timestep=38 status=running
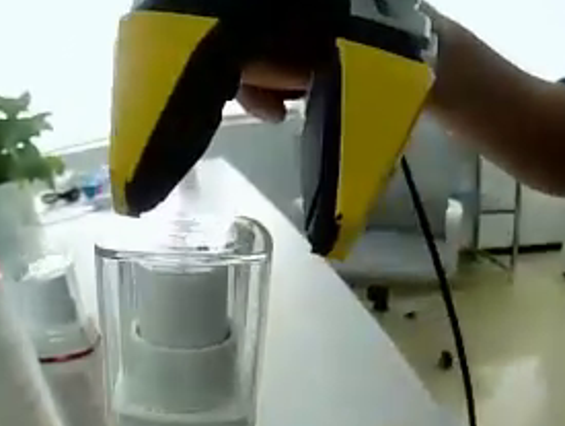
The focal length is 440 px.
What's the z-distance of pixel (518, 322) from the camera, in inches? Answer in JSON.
{"estimate_in": 71.4}

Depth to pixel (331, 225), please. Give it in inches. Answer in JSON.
{"estimate_in": 2.8}

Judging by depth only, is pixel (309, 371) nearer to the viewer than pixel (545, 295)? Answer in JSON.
{"estimate": true}

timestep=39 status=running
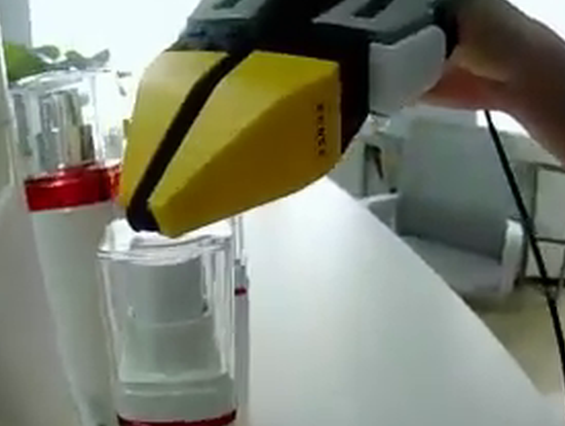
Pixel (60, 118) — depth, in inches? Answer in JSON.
{"estimate_in": 5.5}

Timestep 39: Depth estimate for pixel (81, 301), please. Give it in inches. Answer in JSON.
{"estimate_in": 5.6}

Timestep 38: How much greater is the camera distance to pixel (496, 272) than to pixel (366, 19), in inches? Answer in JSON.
{"estimate_in": 89.0}

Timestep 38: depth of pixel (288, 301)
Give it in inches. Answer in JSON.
{"estimate_in": 15.7}

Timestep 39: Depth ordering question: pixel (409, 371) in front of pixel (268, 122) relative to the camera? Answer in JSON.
{"estimate": false}

